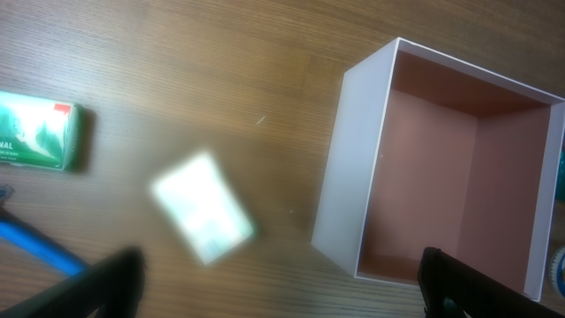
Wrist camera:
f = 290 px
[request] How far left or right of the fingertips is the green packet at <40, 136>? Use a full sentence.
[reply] Relative to the jaws, the side-to-side position of the green packet at <40, 136> is 7.4 in to the left.
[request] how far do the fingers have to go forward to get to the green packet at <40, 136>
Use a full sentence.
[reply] To be level with the green packet at <40, 136>, the gripper must still advance 5.3 in.
